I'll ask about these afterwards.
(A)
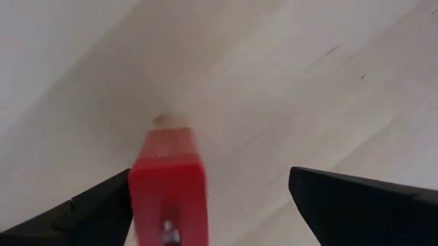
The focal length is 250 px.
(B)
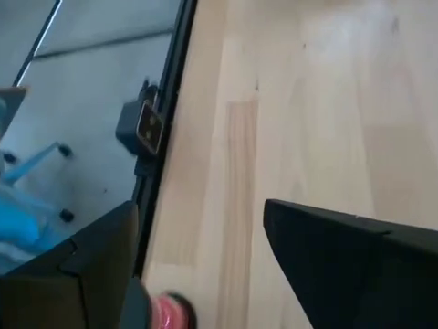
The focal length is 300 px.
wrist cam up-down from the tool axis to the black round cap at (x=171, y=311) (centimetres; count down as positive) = 12.5
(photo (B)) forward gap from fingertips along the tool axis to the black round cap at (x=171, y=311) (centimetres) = 7.0
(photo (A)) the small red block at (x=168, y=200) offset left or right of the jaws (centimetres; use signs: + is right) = -1.9
